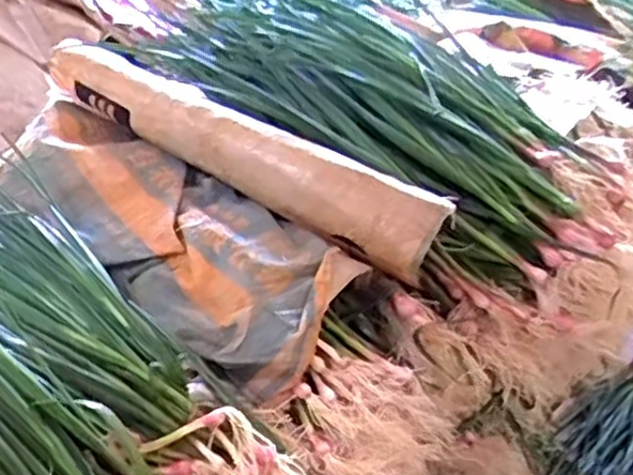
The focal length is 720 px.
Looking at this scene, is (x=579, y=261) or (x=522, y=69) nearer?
(x=579, y=261)

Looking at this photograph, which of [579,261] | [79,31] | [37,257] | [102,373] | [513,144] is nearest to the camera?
[102,373]

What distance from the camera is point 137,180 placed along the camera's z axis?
0.707 meters

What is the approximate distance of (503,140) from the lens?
30.37 inches

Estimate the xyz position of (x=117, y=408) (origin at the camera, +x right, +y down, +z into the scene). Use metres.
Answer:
(-0.156, 0.133, 0.547)

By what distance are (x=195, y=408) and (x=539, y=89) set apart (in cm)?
82.3

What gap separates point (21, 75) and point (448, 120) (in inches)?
24.53

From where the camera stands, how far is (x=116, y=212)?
2.246ft

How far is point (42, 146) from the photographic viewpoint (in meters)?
0.734

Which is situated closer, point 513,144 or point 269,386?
point 269,386

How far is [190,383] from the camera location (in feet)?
1.812

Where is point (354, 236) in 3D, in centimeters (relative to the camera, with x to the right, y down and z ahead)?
(3.5, 0.0, 66.9)

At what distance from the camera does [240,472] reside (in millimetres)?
526

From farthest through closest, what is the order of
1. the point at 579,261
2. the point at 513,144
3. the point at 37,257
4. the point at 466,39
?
the point at 466,39, the point at 513,144, the point at 579,261, the point at 37,257

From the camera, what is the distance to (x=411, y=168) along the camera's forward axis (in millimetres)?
753

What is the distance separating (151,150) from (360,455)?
37.8cm

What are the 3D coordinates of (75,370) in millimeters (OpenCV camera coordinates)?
(-192, 106, 557)

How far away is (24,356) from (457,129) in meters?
0.475

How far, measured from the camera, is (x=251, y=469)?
1.720ft

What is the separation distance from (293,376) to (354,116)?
0.996 ft

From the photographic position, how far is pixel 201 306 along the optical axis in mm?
622

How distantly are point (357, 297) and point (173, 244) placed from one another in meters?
0.182

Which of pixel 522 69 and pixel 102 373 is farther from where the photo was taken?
pixel 522 69
